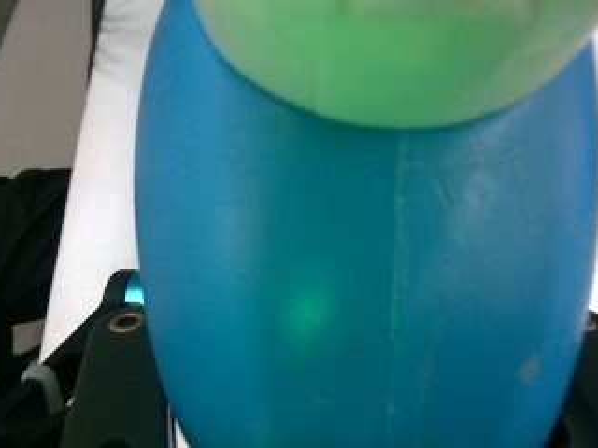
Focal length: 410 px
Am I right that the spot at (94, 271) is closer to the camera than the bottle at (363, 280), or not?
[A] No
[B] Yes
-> A
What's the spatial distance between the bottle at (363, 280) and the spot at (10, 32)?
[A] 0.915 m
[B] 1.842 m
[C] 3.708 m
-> B
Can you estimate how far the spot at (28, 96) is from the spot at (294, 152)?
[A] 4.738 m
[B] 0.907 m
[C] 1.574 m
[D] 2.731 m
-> C
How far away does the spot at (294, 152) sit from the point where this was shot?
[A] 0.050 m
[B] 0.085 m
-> A
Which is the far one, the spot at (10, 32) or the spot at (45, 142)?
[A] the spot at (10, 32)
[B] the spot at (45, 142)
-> A
